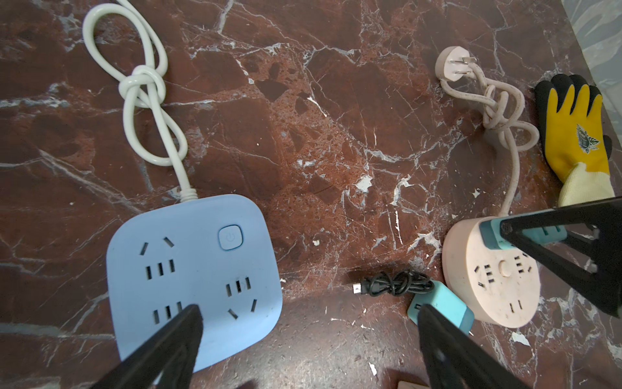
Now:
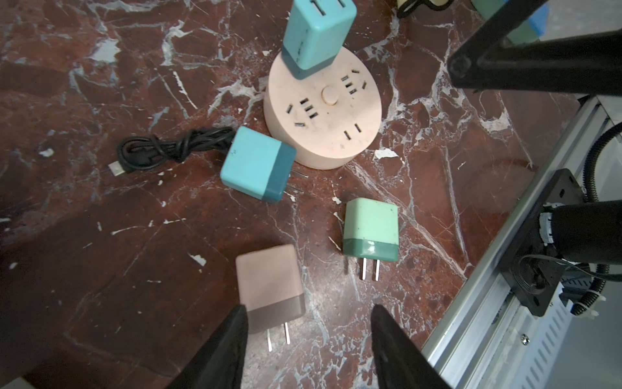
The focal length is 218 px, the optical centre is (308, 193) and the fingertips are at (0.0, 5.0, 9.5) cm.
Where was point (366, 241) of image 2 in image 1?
out of view
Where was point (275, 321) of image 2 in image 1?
out of view
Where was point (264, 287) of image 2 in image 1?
out of view
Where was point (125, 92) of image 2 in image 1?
[366, 216]
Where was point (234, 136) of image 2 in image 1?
[436, 292]
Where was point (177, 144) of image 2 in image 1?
[402, 283]
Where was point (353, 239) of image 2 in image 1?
out of view
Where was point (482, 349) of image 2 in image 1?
out of view
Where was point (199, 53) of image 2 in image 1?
[413, 202]
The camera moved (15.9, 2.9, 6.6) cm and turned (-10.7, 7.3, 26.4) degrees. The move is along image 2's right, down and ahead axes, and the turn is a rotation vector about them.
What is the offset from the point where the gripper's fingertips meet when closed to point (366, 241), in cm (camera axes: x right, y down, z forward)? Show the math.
Match in image 1: out of view, so can't triangulate
Depth by eye ~ 17.0 cm
Right of the camera ~ 4.5 cm
Down from the camera ~ 3.5 cm
From the fingertips = (right, down, depth) - fingertips = (4.5, 3.5, 17.0) - (0.0, 5.0, 9.5) = (4.5, -1.5, 7.5) cm
Between the fingers? no
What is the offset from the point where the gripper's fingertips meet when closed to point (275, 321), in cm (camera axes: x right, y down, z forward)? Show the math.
Match in image 1: out of view, so can't triangulate
Depth by eye ~ 13.9 cm
Right of the camera ~ -2.1 cm
Down from the camera ~ 7.6 cm
From the fingertips = (right, down, depth) - fingertips = (-2.1, 7.6, 13.9) - (0.0, 5.0, 9.5) = (-2.1, 2.6, 4.4) cm
Between the fingers? no
